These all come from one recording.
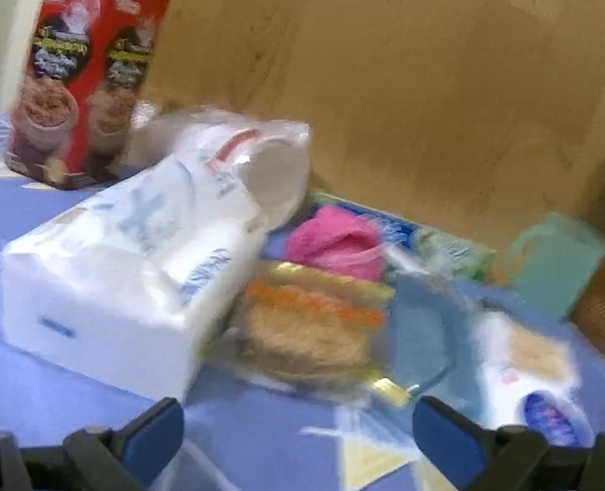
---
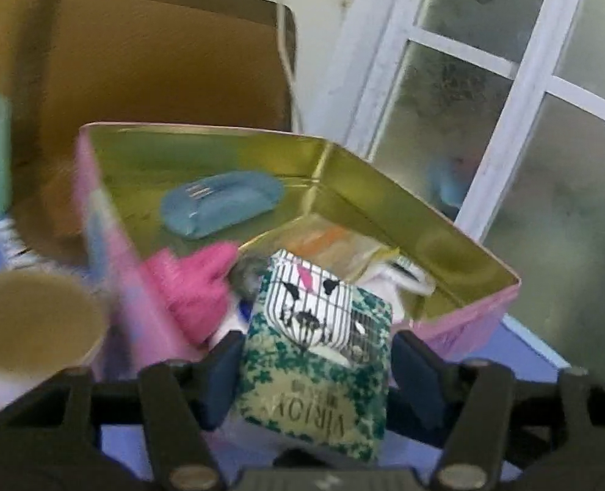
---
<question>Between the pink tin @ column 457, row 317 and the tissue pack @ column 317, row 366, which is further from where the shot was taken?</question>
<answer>the pink tin</answer>
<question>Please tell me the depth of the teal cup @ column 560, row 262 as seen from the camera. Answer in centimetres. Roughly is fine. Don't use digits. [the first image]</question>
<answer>forty-one centimetres</answer>
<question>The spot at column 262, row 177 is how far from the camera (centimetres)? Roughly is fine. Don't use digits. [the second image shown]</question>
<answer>forty-six centimetres</answer>
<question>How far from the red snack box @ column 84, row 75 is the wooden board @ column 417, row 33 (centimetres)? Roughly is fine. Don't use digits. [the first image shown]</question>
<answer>thirty-three centimetres</answer>
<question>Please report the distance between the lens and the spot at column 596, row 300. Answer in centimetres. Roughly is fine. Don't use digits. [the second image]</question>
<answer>forty-four centimetres</answer>
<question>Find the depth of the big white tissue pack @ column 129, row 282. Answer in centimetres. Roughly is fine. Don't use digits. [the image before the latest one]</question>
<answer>fifteen centimetres</answer>
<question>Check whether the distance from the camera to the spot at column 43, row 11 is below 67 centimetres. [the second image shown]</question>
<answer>yes</answer>
